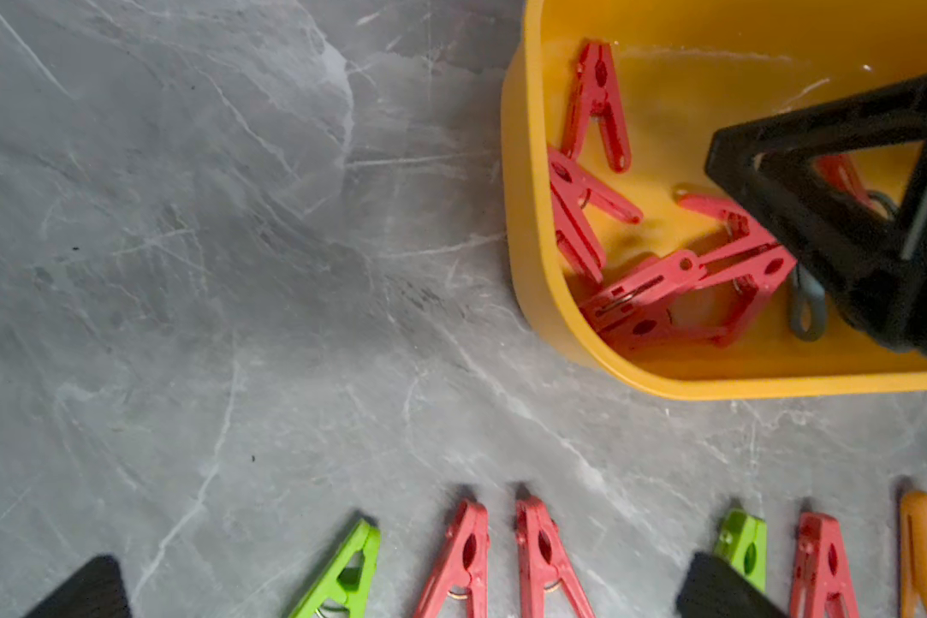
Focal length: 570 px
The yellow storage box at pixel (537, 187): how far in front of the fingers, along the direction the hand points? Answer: 113 millimetres
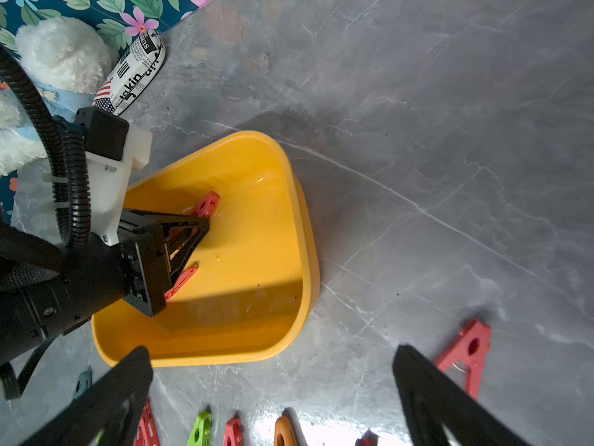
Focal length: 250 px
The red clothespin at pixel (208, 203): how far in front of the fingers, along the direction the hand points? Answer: 186 millimetres
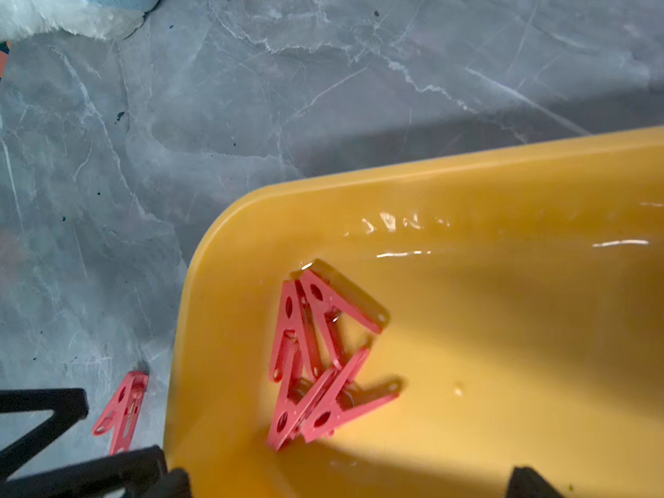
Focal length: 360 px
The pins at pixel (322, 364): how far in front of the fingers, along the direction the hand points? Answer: 102 millimetres
